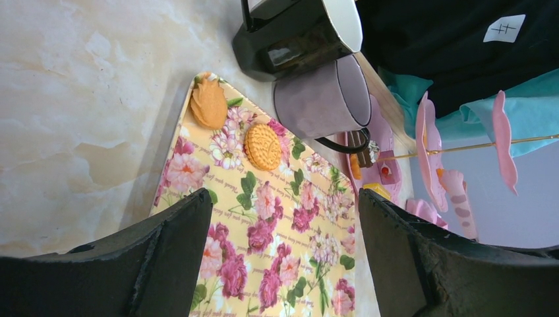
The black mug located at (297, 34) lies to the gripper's right.
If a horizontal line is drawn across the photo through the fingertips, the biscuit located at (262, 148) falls above it.
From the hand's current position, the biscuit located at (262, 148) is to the left.
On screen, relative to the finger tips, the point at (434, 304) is lower.
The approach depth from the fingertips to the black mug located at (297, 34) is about 0.155 m.
